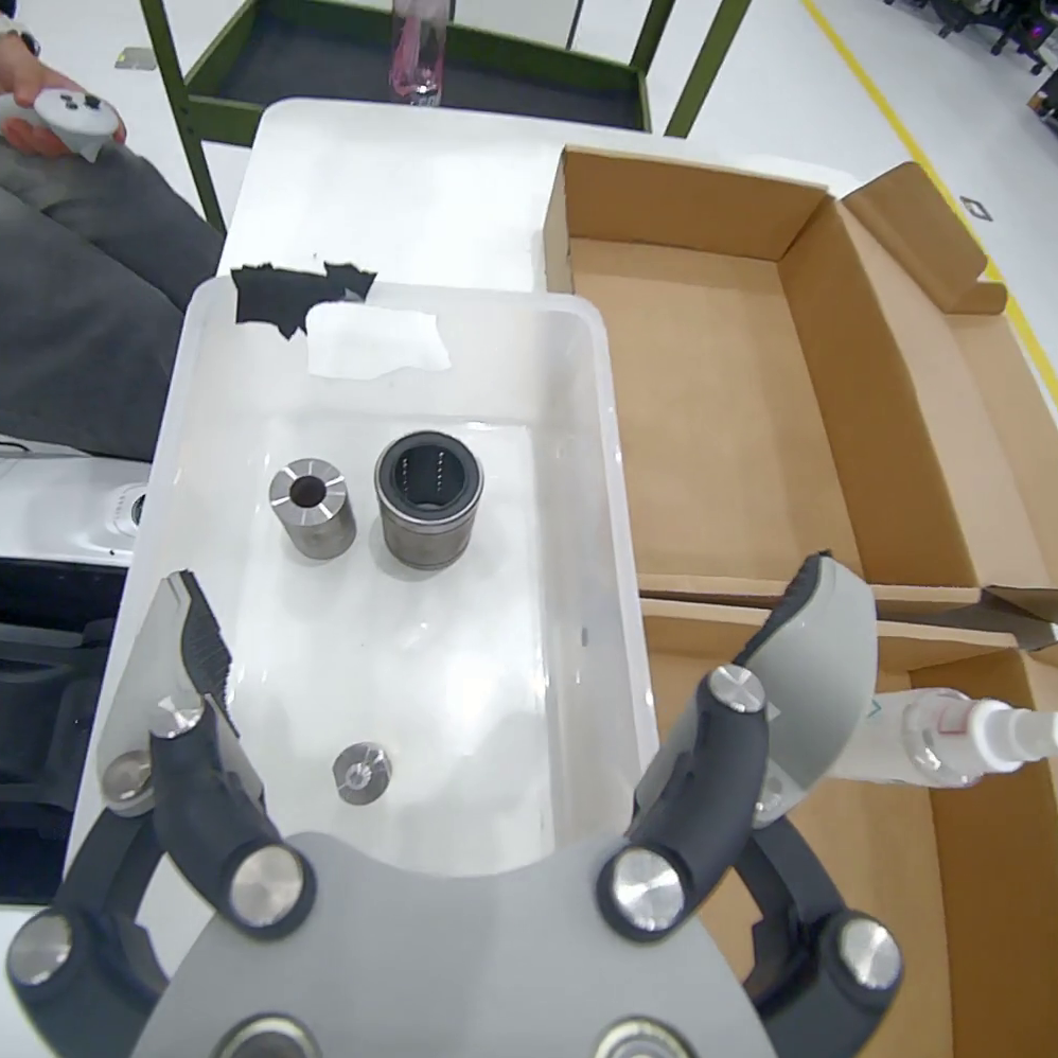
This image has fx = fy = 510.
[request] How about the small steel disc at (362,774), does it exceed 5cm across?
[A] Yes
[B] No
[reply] [B] No
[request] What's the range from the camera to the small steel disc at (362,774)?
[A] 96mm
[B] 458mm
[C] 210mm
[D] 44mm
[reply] [C] 210mm
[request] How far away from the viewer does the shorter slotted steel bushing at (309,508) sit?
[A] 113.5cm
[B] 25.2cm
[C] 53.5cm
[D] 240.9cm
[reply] [B] 25.2cm
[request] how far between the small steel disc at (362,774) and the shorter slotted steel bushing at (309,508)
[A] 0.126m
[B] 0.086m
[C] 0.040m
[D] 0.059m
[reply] [A] 0.126m
